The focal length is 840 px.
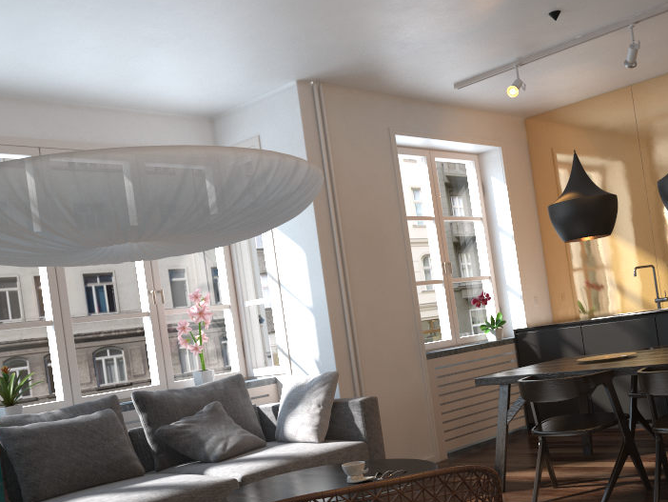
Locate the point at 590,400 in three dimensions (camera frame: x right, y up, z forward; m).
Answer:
(2.07, -1.20, 6.61)

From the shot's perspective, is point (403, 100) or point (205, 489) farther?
point (403, 100)

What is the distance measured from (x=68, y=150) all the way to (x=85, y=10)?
149cm

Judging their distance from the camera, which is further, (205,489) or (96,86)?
(96,86)

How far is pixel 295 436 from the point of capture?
4.99 m

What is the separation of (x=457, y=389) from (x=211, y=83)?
2.91 m

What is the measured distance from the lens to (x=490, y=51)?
573cm

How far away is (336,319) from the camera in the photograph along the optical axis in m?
5.70

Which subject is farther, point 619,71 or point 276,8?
point 619,71

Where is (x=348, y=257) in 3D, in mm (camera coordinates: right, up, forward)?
(105, -49, 5886)

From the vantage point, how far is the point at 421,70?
5.96 metres

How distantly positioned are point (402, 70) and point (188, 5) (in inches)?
75.5

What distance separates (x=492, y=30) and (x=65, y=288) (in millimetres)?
3128

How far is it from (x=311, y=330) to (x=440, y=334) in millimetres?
46392

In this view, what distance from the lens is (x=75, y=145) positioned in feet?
18.5

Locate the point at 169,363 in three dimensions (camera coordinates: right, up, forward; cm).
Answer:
(-113, -78, 584)

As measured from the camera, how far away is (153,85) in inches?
218

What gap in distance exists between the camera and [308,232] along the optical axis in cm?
577

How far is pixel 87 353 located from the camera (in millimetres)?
52236

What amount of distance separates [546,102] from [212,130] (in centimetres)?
290

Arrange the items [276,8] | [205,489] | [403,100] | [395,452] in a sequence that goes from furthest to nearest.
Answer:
[403,100] → [395,452] → [276,8] → [205,489]

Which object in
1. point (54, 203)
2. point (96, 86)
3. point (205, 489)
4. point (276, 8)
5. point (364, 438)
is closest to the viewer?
point (54, 203)

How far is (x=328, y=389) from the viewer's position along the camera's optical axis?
503 centimetres
